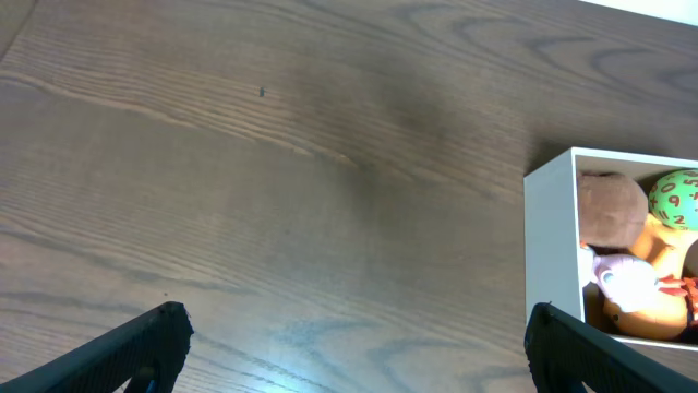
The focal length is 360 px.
the point at (47, 242) z-depth:
42.6cm
distance between the point at (208, 328) and the point at (628, 271):
45.2cm
the point at (626, 300) compared to the point at (43, 185), nearer:
The point at (626, 300)
